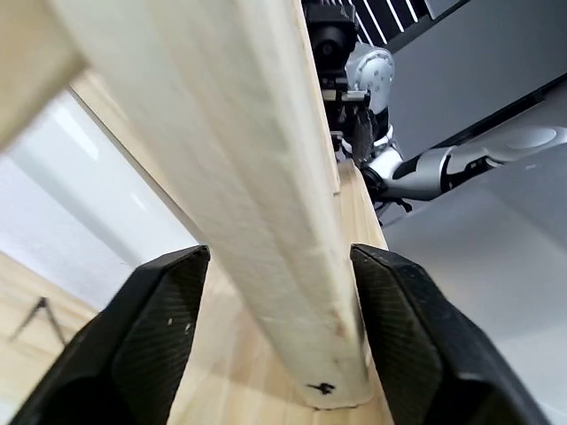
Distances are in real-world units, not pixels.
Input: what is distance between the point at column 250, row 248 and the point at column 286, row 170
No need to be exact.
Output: 2 centimetres.
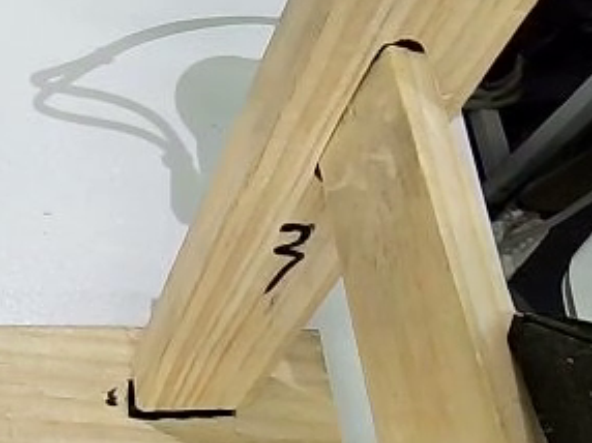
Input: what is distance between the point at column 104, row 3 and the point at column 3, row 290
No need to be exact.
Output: 17 centimetres.
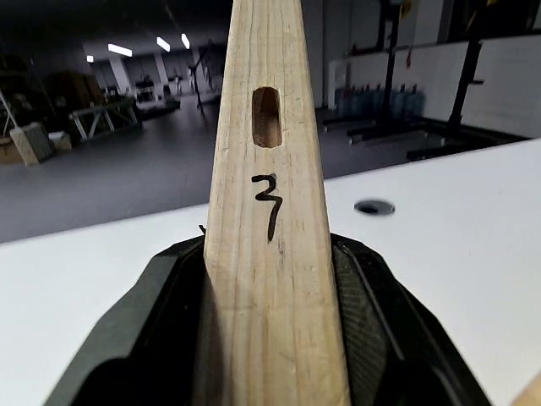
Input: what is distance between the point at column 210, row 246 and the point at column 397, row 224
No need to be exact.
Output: 33 centimetres.
